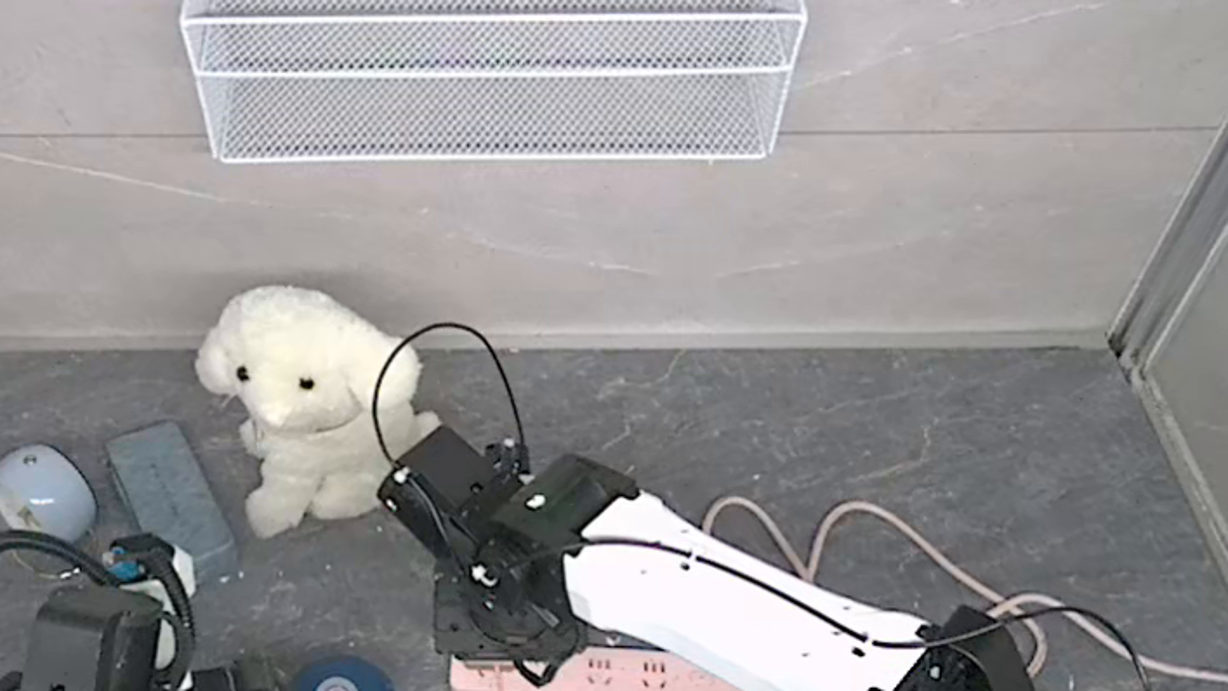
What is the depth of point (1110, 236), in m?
1.181
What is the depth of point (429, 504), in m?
0.753
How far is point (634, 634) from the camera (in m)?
0.651
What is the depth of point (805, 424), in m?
1.172
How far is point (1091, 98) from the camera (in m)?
1.063
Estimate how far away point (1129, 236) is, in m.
1.177
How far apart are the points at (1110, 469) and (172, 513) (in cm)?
83.3
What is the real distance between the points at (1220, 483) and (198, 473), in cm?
94.1
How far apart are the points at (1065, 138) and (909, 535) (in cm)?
37.1
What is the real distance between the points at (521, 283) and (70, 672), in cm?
71.1
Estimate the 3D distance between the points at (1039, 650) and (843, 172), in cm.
43.7
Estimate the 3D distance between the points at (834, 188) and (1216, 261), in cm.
36.4
